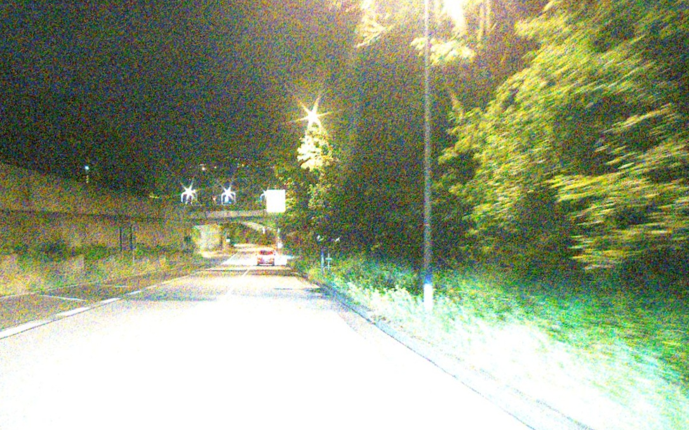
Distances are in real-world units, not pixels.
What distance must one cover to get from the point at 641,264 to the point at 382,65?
17853 millimetres

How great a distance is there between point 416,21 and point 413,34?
2.42 m

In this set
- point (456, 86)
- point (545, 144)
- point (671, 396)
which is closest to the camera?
point (671, 396)

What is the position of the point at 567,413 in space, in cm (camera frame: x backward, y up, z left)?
(-898, -164, -193)

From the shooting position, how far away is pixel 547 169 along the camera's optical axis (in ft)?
51.6

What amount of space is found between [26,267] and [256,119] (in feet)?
97.0

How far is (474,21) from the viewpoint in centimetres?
2166

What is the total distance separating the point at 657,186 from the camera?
444 inches

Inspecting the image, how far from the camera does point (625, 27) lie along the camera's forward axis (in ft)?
44.4

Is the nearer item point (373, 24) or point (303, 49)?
point (373, 24)

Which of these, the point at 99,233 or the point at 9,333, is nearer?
the point at 9,333

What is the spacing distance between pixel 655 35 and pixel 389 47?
17.7 meters

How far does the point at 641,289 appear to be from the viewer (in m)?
12.2

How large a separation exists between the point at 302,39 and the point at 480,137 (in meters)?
50.7

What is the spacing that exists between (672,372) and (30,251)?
3965 cm

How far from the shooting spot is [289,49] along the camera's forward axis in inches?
2680

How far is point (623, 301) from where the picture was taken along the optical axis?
13743mm

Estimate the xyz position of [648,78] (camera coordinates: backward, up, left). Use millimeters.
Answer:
(-11130, 1371, -3216)

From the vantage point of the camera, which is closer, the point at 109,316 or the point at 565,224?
the point at 565,224

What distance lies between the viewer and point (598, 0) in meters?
14.4

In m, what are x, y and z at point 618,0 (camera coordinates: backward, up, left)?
(-13.47, 2.62, -3.51)

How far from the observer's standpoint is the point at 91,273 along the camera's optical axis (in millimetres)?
48323

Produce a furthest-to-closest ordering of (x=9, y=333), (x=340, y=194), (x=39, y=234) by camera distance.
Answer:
1. (x=39, y=234)
2. (x=340, y=194)
3. (x=9, y=333)
